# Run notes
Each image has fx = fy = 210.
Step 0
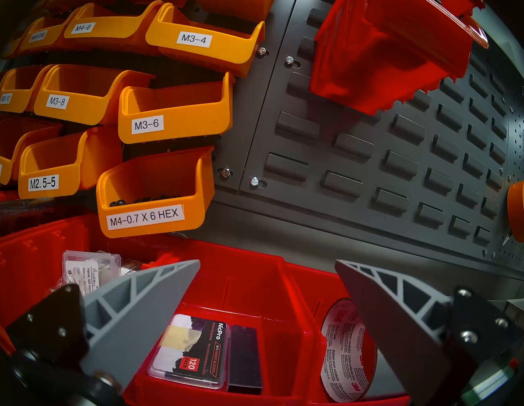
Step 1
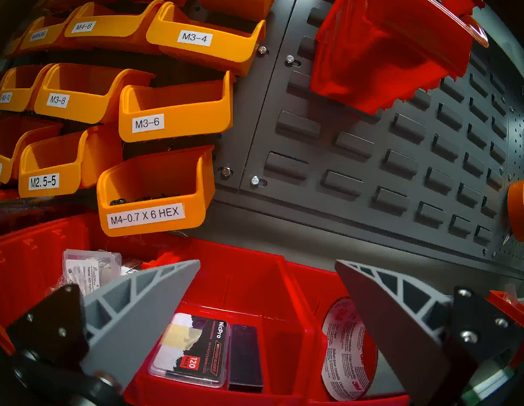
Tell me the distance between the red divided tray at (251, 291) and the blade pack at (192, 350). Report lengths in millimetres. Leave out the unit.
89
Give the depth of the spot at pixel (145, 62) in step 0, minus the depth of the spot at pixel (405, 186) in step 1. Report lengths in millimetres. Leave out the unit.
-50
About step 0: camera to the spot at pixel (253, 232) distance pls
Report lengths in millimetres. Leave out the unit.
275
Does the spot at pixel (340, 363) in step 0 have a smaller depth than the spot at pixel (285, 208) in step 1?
Yes.
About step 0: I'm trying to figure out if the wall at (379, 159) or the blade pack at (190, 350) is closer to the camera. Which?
blade pack
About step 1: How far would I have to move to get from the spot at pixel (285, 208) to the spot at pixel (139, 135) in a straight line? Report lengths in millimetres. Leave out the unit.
170
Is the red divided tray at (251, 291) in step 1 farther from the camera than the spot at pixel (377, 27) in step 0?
Yes.
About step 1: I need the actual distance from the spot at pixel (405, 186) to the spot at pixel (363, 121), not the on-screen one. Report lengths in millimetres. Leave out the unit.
105
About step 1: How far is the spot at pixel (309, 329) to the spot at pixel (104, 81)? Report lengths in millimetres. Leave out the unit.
304
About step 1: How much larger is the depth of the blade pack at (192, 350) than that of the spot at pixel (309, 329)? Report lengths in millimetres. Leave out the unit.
30
